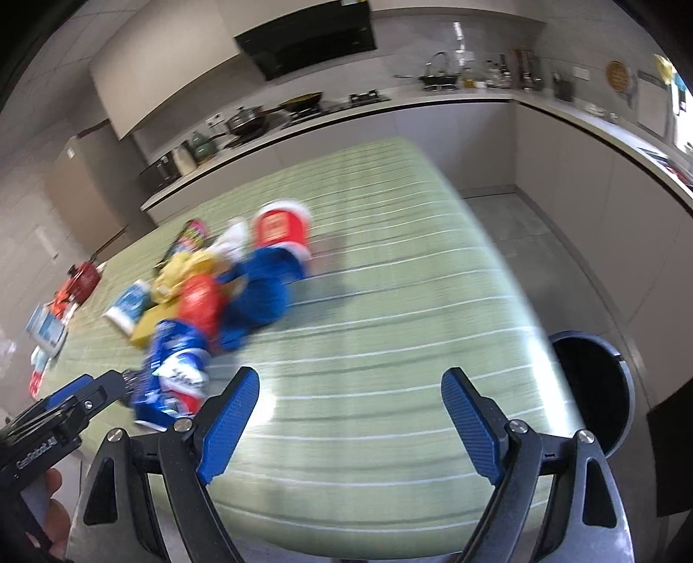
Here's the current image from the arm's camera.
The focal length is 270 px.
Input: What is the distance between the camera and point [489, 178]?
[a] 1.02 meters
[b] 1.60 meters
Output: [b] 1.60 meters
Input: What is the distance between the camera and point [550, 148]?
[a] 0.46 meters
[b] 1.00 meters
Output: [b] 1.00 meters
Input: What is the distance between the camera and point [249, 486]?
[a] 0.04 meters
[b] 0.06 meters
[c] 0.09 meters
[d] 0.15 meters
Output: [d] 0.15 meters
